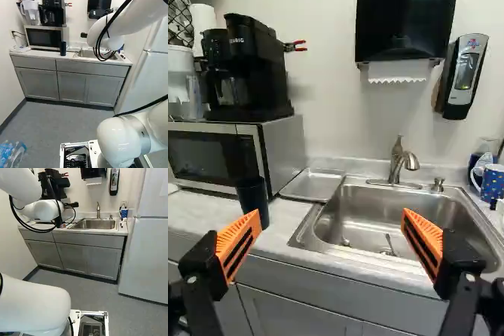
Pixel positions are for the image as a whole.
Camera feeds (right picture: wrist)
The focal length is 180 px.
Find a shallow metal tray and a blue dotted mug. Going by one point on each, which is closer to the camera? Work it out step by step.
Shallow metal tray: at (313, 184), depth ≈ 89.2 cm
Blue dotted mug: at (495, 183), depth ≈ 68.2 cm
Comparison: 68.2 < 89.2
Closer: blue dotted mug
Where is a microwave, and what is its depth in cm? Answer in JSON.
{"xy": [217, 154], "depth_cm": 69.0}
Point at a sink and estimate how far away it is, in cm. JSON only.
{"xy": [356, 251], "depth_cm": 50.8}
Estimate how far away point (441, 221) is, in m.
0.801
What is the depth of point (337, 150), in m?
1.014
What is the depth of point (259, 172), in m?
0.668
